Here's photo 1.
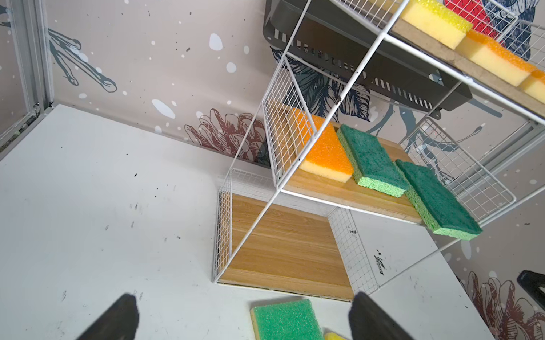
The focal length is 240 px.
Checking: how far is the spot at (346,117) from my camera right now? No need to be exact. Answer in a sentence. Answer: Its depth is about 70 cm.
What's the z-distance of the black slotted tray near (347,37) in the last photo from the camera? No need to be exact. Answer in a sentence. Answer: I'd say 39 cm.
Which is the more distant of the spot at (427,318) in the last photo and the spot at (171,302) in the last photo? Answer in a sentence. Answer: I think the spot at (427,318) in the last photo.
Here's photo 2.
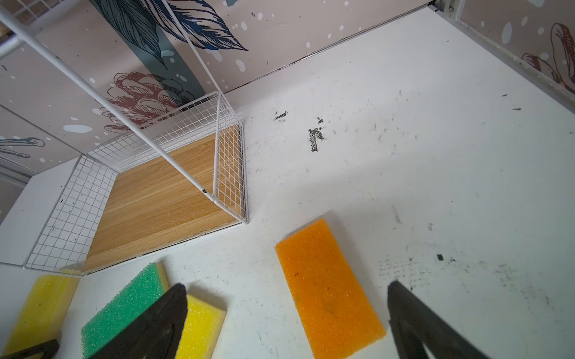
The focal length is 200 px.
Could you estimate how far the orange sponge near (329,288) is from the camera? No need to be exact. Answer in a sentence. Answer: It's 20 cm away.
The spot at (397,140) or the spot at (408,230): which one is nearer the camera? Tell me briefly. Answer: Looks like the spot at (408,230).
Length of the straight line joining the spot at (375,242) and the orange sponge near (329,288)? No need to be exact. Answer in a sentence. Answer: It's about 7 cm.
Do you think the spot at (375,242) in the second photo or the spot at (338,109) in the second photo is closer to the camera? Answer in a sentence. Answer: The spot at (375,242) in the second photo is closer to the camera.
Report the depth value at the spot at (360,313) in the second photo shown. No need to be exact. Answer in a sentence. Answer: The spot at (360,313) in the second photo shown sits about 19 cm away.
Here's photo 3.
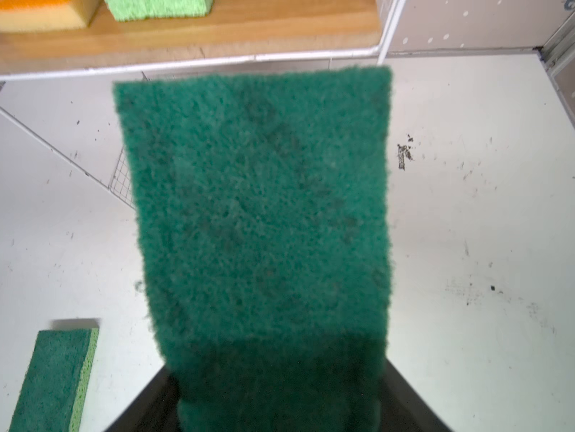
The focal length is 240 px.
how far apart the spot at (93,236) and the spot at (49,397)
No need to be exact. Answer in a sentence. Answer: It comes to 20 cm.
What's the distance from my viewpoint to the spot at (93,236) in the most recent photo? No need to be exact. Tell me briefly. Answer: Looks like 37 cm.
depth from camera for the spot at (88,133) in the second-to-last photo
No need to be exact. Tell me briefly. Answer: Somewhere near 56 cm.
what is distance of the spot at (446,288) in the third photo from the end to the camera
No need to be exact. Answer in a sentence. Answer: Its depth is about 72 cm.
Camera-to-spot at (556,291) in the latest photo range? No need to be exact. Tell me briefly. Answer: Maybe 33 cm.
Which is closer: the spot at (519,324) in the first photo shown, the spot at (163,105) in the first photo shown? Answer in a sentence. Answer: I'd say the spot at (163,105) in the first photo shown.
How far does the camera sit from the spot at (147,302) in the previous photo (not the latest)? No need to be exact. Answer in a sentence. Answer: Its depth is about 26 cm.
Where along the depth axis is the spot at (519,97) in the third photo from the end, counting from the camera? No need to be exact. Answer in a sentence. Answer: Its depth is about 24 cm.
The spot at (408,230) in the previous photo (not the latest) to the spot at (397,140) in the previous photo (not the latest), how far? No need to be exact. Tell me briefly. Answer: About 12 cm apart.
